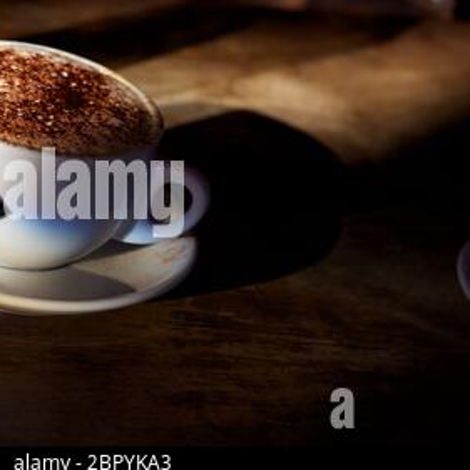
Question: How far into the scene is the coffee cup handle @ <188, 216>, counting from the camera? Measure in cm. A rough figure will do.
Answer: 53 centimeters or so.

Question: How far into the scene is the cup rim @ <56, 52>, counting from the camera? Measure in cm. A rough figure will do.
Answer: 55 centimeters or so.

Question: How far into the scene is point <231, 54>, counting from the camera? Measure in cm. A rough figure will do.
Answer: 74 centimeters or so.

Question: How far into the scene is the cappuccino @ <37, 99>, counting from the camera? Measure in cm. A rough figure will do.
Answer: 50 centimeters or so.

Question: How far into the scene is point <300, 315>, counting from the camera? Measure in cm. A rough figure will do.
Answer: 51 centimeters or so.

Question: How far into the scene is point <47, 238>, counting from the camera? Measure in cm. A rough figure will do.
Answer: 49 centimeters or so.

